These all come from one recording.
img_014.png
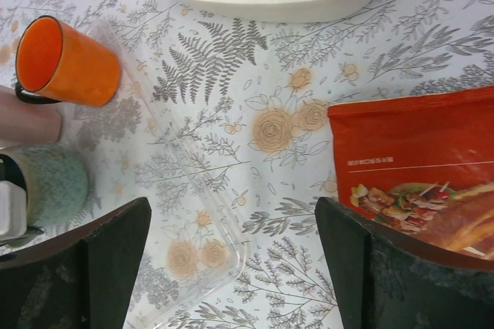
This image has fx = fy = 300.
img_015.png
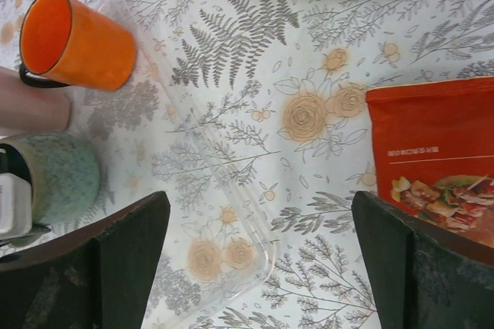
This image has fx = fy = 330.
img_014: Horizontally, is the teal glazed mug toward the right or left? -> left
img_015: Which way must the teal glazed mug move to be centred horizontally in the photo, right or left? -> right
